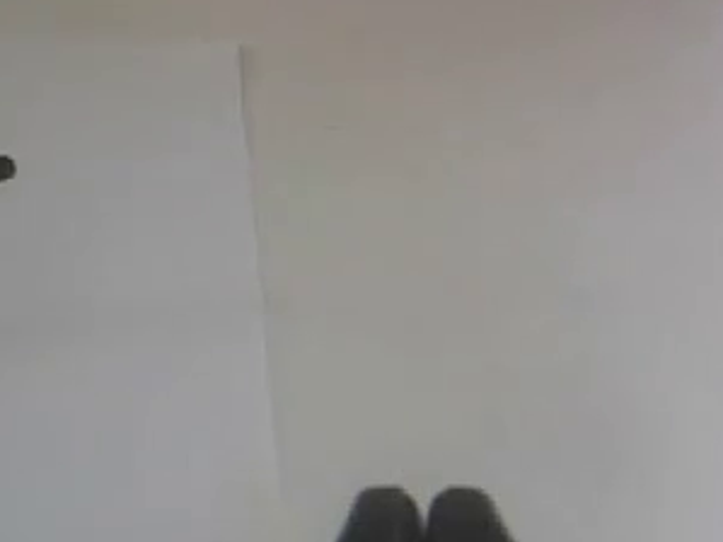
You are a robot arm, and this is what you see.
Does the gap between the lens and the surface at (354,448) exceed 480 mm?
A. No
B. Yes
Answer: A. No
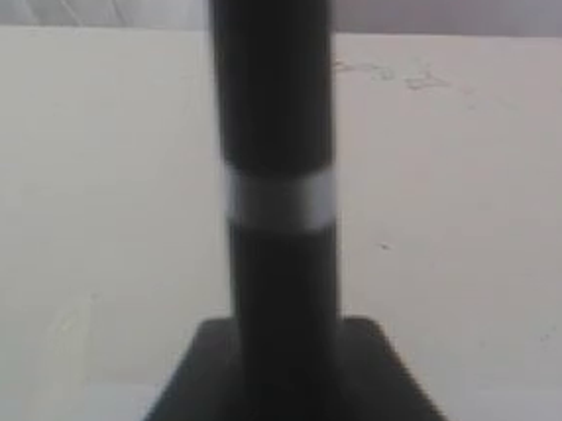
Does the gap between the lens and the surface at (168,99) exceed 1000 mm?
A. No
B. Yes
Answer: A. No
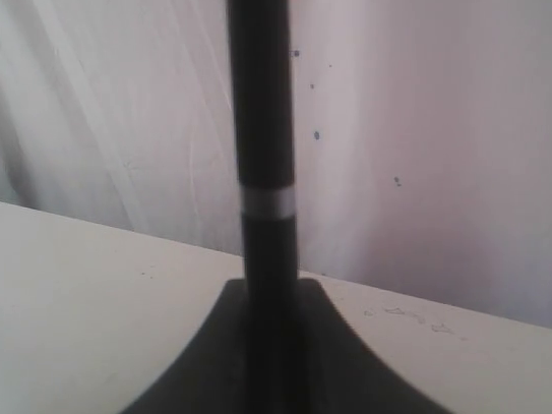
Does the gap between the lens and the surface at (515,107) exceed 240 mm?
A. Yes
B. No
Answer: A. Yes
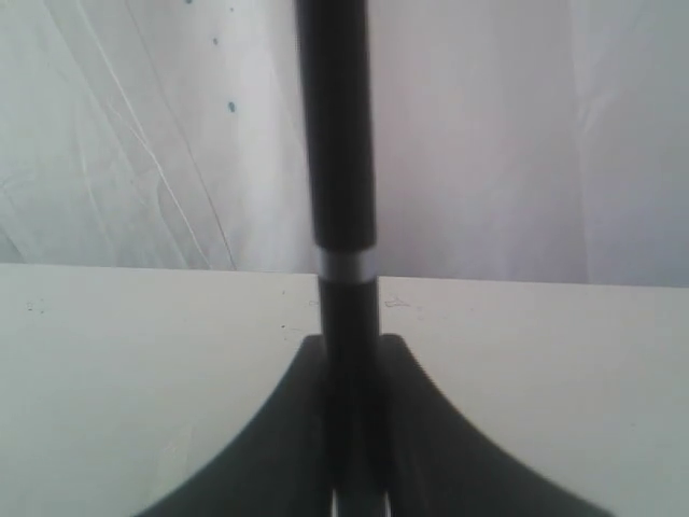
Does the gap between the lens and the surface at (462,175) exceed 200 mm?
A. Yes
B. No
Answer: A. Yes
